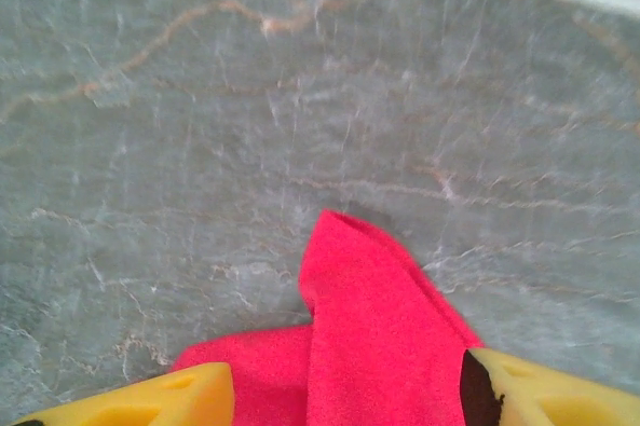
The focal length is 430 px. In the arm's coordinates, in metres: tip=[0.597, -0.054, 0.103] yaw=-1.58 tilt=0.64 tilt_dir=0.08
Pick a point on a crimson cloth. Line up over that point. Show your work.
Crimson cloth: at (351, 392)
Spot straight below the gripper: (361, 339)
Error right in the picture ~ -0.005 m
Error up in the picture ~ -0.020 m
Picture right, in the arm's axes = (cos(yaw), sin(yaw)) = (cos(-1.58), sin(-1.58)) = (-0.009, -1.000)
Picture up, in the arm's axes = (-sin(yaw), cos(yaw)) = (1.000, -0.009)
Move = error right * picture right + error up * picture up = -0.005 * (-0.009, -1.000) + (-0.020) * (1.000, -0.009) = (-0.020, 0.005) m
Target = tip + move = (0.597, -0.054) + (-0.020, 0.005) = (0.577, -0.049) m
Length of the move = sqrt((-0.020)**2 + 0.005**2) = 0.021 m
Lined up to begin with (within 0.02 m)? 0.021 >= 0.02, so no
